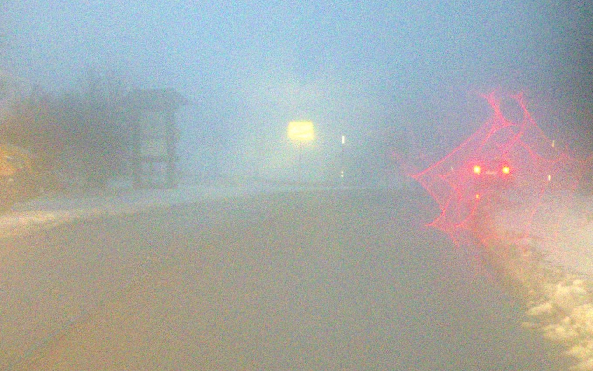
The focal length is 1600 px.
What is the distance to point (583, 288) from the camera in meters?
13.3

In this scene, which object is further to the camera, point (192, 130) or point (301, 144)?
point (301, 144)

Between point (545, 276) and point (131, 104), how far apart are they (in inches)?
1209

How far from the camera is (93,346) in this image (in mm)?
10985

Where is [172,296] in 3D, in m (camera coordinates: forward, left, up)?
(14.48, 1.12, -0.99)

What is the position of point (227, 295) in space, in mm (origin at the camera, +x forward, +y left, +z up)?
(14164, 612, -967)

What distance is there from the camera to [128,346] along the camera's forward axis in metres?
11.2

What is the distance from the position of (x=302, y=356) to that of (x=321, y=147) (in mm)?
53054

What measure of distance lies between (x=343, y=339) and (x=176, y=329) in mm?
1346

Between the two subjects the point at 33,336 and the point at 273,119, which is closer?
the point at 33,336

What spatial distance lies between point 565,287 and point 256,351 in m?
4.22

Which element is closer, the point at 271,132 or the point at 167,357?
the point at 167,357

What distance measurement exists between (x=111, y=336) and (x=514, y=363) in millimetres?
2986

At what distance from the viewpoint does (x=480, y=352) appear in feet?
35.8

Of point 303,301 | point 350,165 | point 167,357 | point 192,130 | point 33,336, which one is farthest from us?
point 350,165

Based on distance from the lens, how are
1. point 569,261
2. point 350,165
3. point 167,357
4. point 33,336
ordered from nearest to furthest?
point 167,357 < point 33,336 < point 569,261 < point 350,165

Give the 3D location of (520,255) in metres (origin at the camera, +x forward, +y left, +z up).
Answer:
(18.08, -2.53, -0.78)

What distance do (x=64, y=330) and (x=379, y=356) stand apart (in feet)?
7.96

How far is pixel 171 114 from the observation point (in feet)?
148

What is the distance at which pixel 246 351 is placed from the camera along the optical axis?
10.8 meters

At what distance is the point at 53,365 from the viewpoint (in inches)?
398

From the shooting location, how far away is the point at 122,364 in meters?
10.1

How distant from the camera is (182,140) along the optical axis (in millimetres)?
45143
